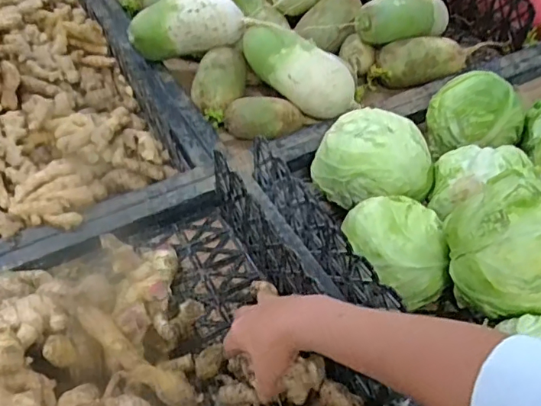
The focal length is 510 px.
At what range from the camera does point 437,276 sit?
1.822ft

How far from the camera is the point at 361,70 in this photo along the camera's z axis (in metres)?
0.943

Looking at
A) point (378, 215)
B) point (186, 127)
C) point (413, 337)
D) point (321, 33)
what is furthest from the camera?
point (321, 33)

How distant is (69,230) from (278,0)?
0.623 m

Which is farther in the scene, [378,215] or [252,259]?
[252,259]

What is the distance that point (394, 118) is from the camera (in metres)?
0.691

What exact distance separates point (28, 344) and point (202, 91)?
48.2 cm

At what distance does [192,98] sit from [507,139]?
49.8 centimetres

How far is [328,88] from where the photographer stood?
0.797 m

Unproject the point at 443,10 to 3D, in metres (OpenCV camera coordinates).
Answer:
(0.348, -0.388, 1.034)

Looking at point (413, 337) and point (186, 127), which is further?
point (186, 127)

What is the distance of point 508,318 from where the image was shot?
514 millimetres

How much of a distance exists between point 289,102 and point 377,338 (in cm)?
51.0

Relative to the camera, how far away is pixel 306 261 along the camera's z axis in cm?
64.8

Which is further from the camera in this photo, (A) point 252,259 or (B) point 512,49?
(B) point 512,49

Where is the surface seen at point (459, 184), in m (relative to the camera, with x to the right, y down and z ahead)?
(0.230, -0.023, 0.627)

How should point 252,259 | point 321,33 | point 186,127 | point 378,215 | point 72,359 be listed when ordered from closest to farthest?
point 72,359, point 378,215, point 252,259, point 186,127, point 321,33

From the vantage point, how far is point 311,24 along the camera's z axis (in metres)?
0.948

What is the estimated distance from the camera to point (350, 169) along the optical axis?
66.5cm

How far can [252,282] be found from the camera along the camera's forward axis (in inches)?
24.75

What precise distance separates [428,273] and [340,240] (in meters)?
0.098

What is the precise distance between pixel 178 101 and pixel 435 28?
1.754 ft

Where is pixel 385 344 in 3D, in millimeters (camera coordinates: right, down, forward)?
(87, 107, 389)
